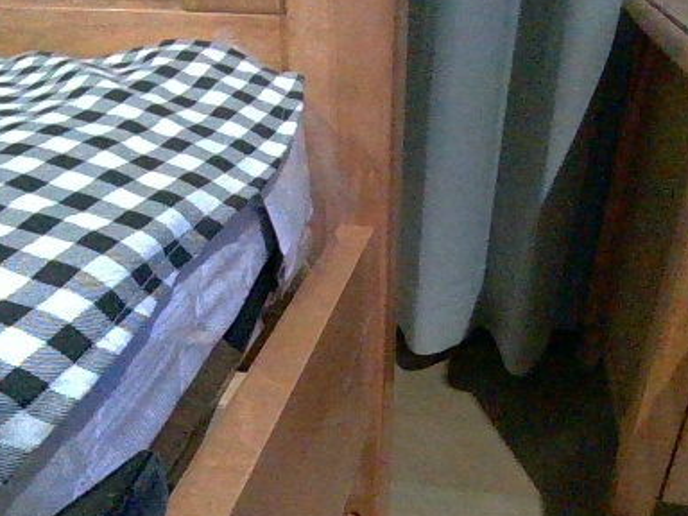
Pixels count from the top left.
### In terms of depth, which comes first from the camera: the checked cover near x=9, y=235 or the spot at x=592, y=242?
the checked cover near x=9, y=235

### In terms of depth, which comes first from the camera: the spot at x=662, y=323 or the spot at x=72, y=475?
the spot at x=72, y=475

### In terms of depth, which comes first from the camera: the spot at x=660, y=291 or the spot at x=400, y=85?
the spot at x=400, y=85

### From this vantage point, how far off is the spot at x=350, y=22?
15.7 in

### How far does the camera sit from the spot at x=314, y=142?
16.9 in

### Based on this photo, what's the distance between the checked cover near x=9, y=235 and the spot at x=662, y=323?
18.5 in

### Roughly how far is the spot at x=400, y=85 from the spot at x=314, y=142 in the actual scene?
2.8 in

